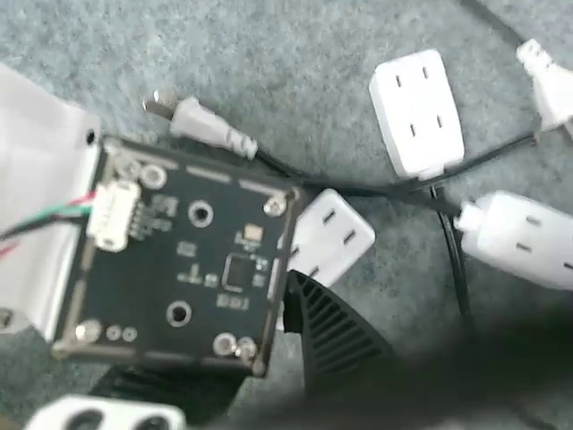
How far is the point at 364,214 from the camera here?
19.4 cm

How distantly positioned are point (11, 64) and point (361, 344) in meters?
0.22

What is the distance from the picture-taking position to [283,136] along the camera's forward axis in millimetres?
197

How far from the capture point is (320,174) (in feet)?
0.64

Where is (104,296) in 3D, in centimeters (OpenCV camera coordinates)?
(-4.0, 1.7, 8.5)

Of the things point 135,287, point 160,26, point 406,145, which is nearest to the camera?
point 135,287

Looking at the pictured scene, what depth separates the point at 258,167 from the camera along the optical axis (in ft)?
0.65

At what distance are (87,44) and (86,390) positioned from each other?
6.68 inches

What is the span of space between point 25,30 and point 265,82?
12.6 centimetres

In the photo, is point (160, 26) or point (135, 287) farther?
point (160, 26)

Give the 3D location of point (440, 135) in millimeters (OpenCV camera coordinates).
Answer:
(63, -35, 176)

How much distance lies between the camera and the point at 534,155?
0.633 feet

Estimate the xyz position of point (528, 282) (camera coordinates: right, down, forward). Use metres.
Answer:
(0.109, 0.031, 0.189)

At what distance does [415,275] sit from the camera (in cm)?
19.1

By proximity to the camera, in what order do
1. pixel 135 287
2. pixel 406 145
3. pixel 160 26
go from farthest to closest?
pixel 160 26 → pixel 406 145 → pixel 135 287

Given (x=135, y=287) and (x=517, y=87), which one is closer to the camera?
(x=135, y=287)

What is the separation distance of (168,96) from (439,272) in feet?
0.51

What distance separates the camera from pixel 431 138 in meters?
0.18

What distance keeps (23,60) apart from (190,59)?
0.280 feet

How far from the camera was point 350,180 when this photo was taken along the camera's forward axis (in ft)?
0.64

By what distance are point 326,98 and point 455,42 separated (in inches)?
2.68

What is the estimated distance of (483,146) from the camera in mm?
194

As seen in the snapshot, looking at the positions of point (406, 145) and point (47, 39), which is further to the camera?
point (47, 39)
